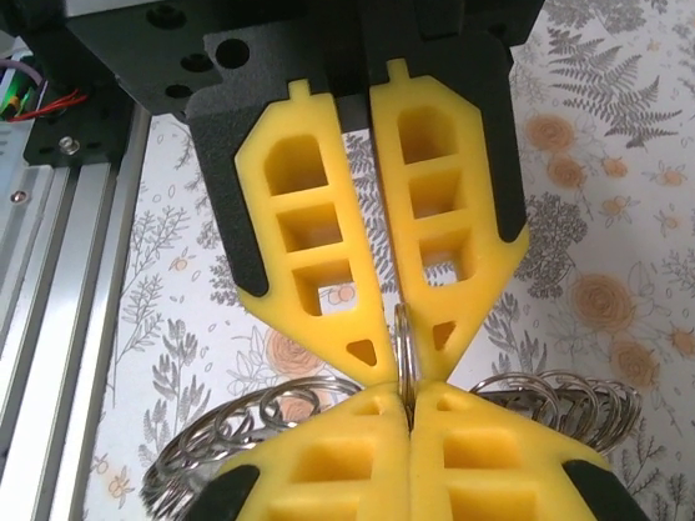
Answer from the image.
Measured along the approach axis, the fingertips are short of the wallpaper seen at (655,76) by thirty-eight centimetres.
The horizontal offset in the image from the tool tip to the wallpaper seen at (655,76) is twenty-three centimetres right.
